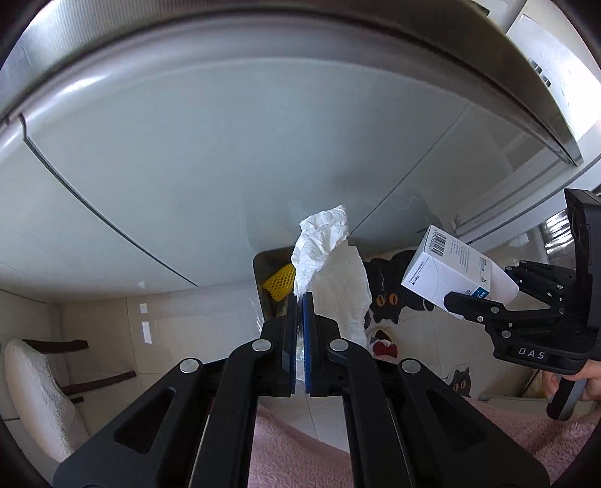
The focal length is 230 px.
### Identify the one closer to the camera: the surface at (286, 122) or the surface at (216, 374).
the surface at (216, 374)

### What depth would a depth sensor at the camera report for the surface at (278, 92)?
The depth is 12.7 centimeters.

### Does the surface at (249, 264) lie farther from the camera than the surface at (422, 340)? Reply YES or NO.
NO

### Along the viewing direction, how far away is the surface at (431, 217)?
Estimated at 52.1 centimeters.

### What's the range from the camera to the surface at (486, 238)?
The depth is 82.7 centimeters.

